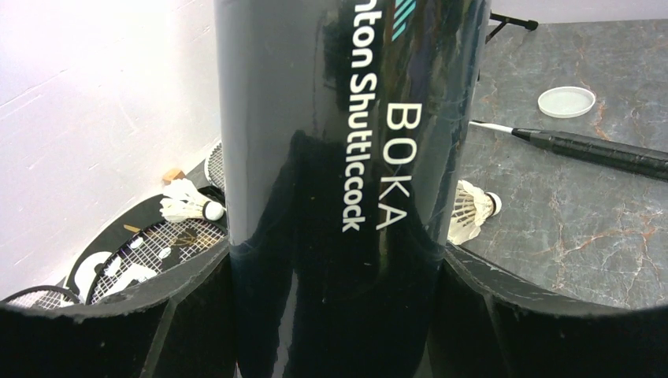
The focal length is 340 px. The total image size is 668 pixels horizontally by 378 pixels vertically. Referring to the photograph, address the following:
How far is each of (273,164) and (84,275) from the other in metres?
0.570

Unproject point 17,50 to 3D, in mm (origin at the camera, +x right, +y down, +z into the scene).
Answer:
(-441, -192, 463)

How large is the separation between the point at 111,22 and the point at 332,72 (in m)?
0.634

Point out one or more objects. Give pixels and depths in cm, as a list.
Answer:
- white round lid [566,101]: 46.4 cm
- black shuttlecock tube [339,157]: 7.2 cm

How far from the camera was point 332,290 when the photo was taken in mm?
83

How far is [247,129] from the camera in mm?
77

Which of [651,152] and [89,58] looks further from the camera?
[89,58]

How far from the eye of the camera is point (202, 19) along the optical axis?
632 millimetres

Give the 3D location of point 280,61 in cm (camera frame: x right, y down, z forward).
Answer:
(-1.2, -2.6, 6.8)

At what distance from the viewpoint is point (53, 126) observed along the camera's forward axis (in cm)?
51.0

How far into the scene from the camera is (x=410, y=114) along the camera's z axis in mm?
71

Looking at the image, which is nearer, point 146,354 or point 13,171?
point 146,354

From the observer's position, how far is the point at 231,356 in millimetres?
113

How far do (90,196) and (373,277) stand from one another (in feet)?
2.125

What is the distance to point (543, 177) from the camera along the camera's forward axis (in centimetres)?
39.1

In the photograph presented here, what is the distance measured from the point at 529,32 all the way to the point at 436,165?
70.0 centimetres

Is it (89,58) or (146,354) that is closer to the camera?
(146,354)

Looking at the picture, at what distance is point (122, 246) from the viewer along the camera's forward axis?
521 millimetres
